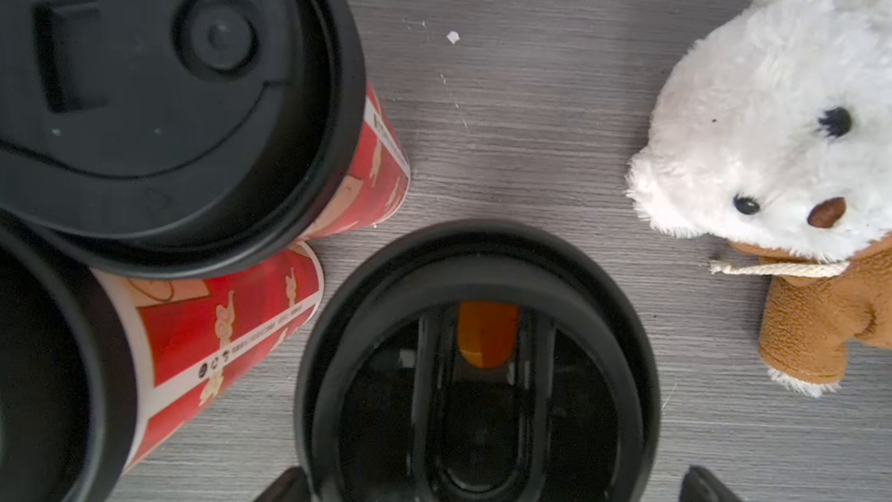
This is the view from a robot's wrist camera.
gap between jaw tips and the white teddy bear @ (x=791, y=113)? About 18.2 centimeters.
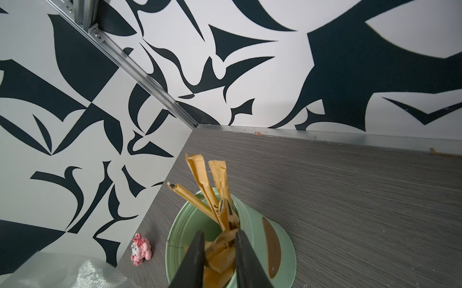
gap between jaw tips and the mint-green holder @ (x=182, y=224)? About 13.9 centimeters.
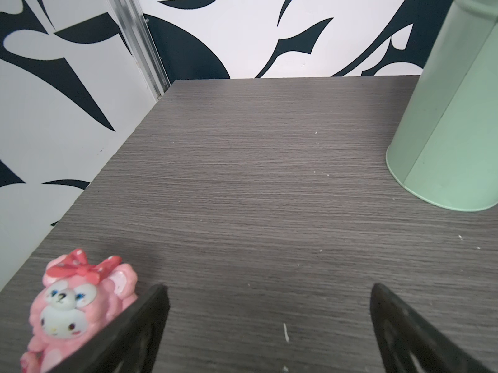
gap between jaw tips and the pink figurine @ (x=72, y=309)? About 12.0 centimeters.
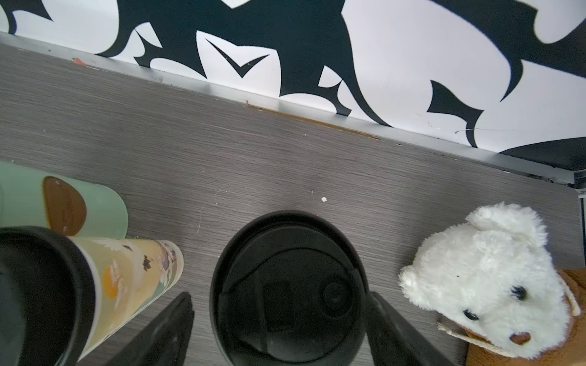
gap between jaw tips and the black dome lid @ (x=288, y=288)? About 0.6 centimeters.
